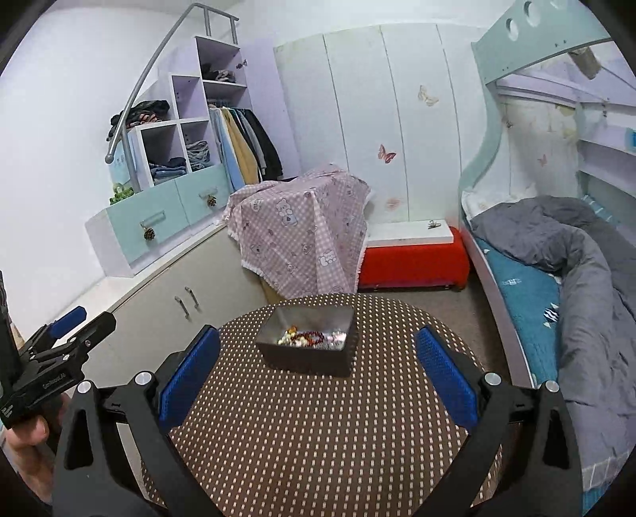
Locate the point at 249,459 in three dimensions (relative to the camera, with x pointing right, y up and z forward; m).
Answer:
(-0.089, -0.263, 0.234)

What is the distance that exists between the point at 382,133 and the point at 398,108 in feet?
0.707

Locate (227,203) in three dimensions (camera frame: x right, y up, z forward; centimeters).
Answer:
(-45.5, 28.8, 118.0)

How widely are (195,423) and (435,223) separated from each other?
5.461ft

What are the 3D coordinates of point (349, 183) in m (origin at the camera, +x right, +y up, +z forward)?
(0.192, 0.446, 1.387)

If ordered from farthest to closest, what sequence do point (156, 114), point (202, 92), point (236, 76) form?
point (236, 76), point (202, 92), point (156, 114)

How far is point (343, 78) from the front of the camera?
130.7 cm

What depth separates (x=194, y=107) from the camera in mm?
1080

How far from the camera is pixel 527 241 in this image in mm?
837

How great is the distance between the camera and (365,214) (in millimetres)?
1741

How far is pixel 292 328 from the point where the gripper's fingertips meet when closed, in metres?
0.335

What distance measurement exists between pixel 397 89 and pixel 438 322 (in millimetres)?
1511

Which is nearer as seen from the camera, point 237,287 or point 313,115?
point 237,287

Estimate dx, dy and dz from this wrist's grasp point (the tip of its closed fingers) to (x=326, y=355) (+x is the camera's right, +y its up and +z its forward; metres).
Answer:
(0.013, -0.097, 0.194)

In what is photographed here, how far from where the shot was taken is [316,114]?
1483 mm

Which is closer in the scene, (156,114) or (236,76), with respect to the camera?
(156,114)

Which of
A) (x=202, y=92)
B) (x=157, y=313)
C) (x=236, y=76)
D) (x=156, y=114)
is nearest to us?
(x=157, y=313)

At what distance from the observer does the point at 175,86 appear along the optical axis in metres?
0.936

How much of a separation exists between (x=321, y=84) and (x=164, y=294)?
5.097 ft

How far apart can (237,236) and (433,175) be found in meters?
1.296

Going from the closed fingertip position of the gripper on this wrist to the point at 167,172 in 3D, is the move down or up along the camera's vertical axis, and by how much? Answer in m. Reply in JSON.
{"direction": "up", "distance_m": 0.424}

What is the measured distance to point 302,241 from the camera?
1128 millimetres

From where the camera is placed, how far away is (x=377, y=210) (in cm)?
170.2

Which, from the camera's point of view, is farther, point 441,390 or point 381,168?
point 381,168

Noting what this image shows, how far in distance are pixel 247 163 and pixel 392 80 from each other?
107.5cm

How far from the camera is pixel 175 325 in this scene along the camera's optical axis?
2.730 feet

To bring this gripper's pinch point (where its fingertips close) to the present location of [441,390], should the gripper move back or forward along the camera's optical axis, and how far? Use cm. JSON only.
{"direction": "back", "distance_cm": 4.8}
